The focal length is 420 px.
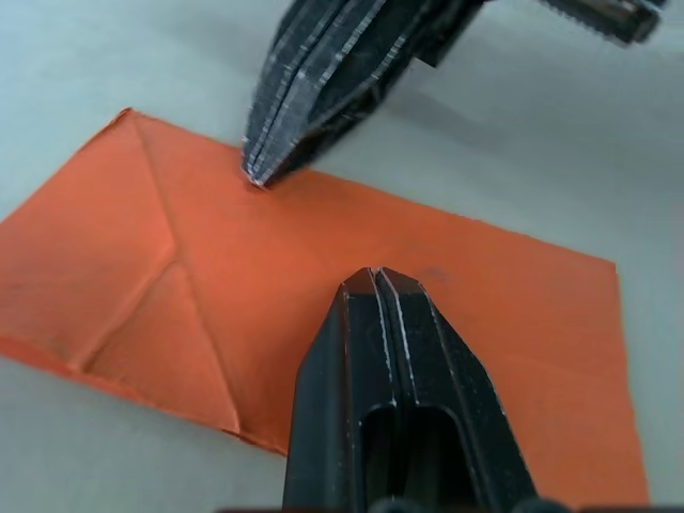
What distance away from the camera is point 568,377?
0.093 m

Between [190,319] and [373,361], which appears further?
[190,319]

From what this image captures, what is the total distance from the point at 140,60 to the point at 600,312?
151 millimetres

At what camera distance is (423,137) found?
0.134 metres

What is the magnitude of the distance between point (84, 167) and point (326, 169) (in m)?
0.063

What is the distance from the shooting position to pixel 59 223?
95mm

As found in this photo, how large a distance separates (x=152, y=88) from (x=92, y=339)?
79 millimetres

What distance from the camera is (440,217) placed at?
0.116m

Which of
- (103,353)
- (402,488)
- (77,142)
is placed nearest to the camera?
(402,488)

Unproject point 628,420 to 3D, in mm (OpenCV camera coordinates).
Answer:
(63, 36, 92)

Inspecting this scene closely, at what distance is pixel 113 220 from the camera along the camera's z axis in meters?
0.098

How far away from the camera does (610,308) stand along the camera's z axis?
0.109 m

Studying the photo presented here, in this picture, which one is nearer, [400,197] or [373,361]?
[373,361]

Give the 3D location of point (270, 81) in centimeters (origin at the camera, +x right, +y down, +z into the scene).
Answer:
(-1.7, -4.2, 10.1)

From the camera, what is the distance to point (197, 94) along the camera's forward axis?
0.407 feet

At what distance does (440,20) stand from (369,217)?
0.051 meters

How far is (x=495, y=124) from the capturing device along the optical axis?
142 millimetres
